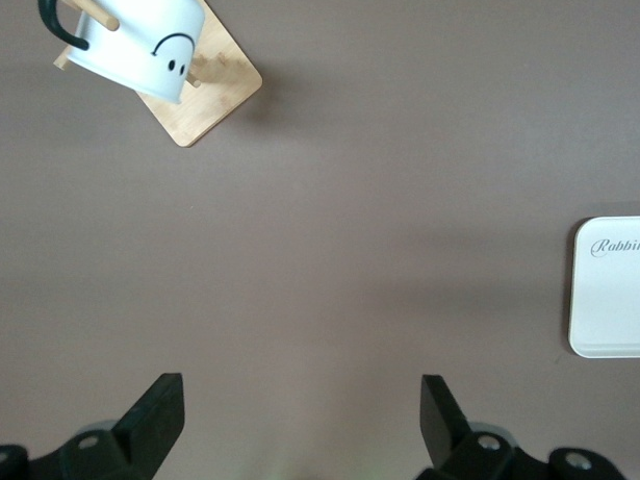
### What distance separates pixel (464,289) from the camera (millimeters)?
619

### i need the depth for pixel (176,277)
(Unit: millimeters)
645

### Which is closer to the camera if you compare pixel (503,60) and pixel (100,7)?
pixel (100,7)

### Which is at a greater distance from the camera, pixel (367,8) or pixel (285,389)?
pixel (285,389)

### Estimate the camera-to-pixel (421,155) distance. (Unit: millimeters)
595

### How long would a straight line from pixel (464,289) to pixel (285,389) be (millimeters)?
330

